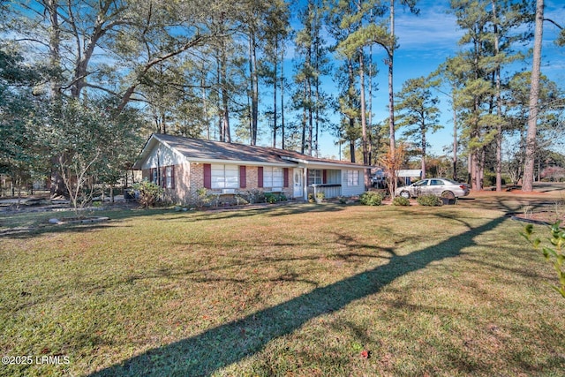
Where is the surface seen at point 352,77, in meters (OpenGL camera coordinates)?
(6.31, 10.00, -22.27)

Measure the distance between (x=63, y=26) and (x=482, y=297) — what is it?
912 inches

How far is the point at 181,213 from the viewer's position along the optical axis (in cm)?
1066

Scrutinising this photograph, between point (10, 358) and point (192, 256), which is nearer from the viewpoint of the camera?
point (10, 358)

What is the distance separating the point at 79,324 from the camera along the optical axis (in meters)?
2.68

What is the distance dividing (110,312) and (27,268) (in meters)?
2.63

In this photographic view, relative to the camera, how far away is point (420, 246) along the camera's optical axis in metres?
5.45

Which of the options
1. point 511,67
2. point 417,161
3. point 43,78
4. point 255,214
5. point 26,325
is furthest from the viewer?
point 417,161

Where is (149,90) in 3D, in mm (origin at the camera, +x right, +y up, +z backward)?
(-8931, 6587, -16641)

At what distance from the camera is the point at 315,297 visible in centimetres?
327

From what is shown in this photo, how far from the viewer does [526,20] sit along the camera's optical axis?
717 inches

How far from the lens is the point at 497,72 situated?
2094 centimetres

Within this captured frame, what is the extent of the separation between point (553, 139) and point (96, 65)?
76.3 ft

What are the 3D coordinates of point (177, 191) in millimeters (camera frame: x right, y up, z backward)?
(-5883, -148, -13805)

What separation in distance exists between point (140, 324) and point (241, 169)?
12012 mm

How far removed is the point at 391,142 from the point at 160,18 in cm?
1640

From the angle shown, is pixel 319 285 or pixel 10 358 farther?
pixel 319 285

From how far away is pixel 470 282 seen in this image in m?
3.71

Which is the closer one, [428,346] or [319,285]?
[428,346]

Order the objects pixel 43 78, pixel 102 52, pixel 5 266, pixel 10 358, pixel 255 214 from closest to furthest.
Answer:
pixel 10 358 < pixel 5 266 < pixel 255 214 < pixel 43 78 < pixel 102 52

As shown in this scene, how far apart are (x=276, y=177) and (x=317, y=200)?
3132 millimetres

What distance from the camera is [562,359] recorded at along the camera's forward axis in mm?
2186

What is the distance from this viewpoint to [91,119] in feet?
39.0
